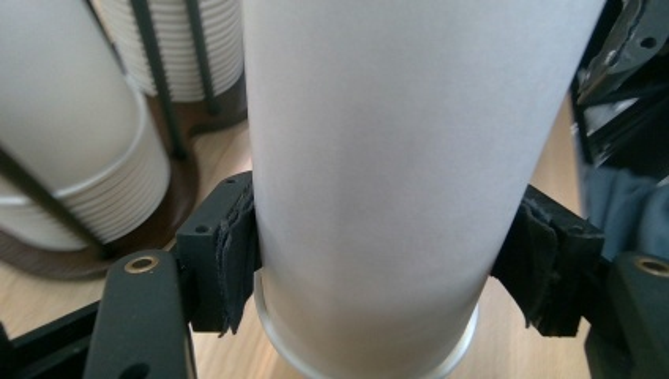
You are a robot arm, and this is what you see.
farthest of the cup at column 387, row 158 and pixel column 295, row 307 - Pixel column 295, row 307.
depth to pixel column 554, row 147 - 286 mm.
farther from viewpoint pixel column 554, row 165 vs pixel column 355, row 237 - Pixel column 554, row 165.
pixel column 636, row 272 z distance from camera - 62 mm.
